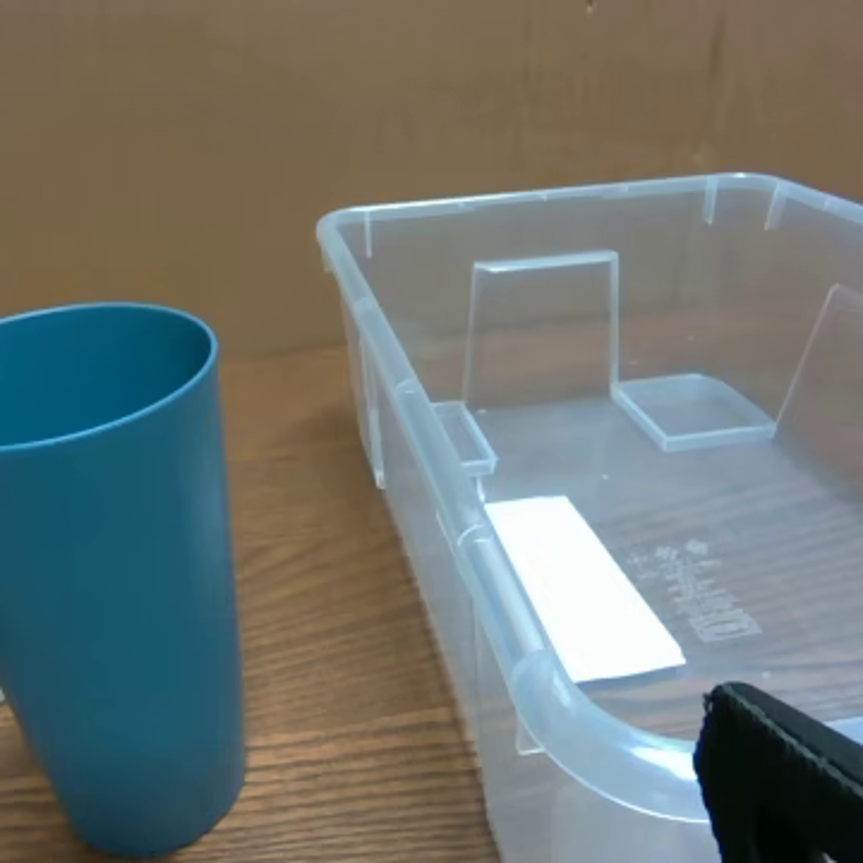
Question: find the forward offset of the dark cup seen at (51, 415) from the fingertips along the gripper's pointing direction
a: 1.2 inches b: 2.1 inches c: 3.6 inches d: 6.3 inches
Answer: d

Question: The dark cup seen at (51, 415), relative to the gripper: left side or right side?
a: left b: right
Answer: a

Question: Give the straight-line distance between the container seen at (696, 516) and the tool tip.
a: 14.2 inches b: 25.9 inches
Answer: a

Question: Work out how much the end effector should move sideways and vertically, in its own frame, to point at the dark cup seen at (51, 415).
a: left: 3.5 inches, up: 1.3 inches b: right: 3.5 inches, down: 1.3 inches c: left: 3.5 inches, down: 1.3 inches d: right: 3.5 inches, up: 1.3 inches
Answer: c

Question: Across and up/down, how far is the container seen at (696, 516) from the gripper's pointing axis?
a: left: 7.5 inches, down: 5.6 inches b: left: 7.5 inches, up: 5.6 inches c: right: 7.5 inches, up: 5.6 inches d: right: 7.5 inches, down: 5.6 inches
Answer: d

